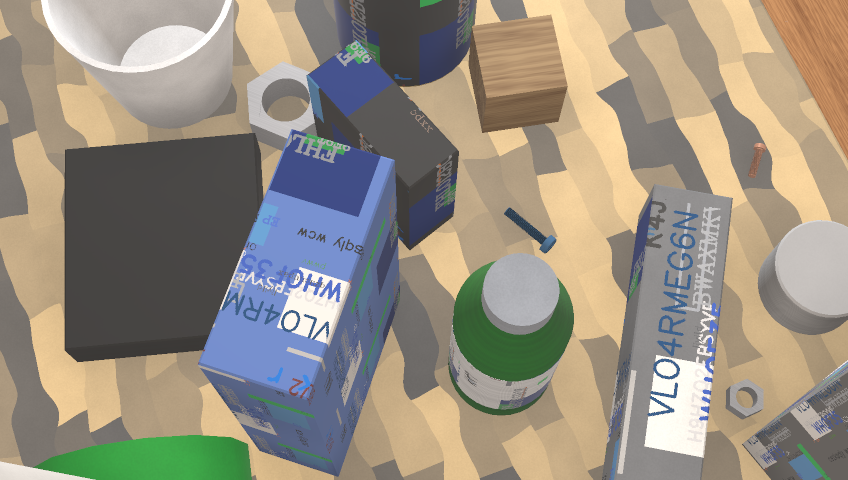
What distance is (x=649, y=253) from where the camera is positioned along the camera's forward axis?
557 mm

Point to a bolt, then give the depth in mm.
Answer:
(531, 231), 601 mm

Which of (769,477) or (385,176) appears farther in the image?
(769,477)

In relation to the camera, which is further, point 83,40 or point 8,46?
point 8,46

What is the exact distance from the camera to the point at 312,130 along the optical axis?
611mm

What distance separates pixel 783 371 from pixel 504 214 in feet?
0.516

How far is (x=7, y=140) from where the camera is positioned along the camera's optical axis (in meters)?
0.622

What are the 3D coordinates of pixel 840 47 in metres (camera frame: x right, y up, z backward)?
(0.565, 0.261, -1.616)

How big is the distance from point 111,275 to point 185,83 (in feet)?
0.324

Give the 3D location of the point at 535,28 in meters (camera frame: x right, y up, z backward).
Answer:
(0.056, 0.107, -0.600)

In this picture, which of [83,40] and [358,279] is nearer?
[358,279]

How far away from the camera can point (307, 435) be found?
47.4 cm

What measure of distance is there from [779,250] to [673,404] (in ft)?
0.320

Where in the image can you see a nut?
(754, 394)

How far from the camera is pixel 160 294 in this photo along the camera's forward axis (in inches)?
22.39

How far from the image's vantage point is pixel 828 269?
567 millimetres

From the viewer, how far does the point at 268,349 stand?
0.406 meters

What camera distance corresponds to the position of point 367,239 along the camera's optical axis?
42.5 cm

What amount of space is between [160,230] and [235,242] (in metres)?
0.037
